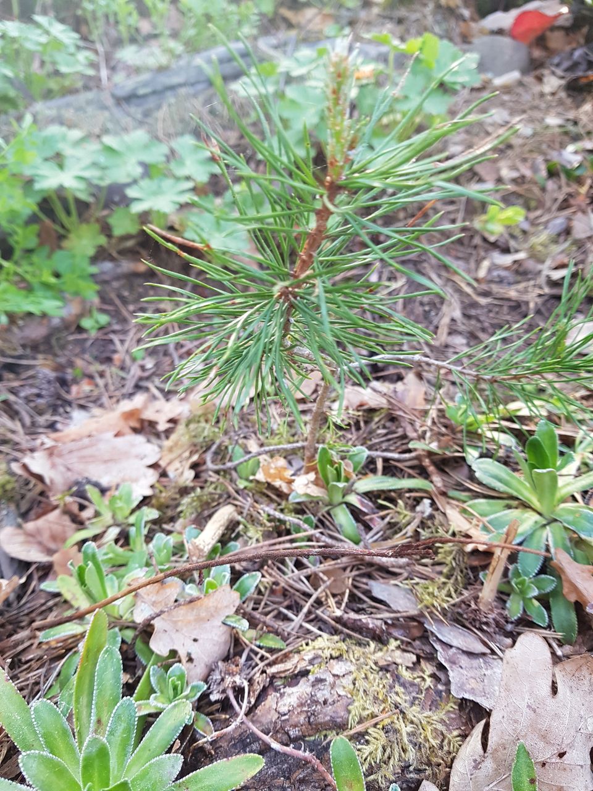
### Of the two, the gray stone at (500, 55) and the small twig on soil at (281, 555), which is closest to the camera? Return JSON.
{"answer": "small twig on soil"}

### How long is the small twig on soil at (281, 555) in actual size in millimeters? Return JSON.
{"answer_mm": 241}

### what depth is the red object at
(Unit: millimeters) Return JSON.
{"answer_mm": 683}

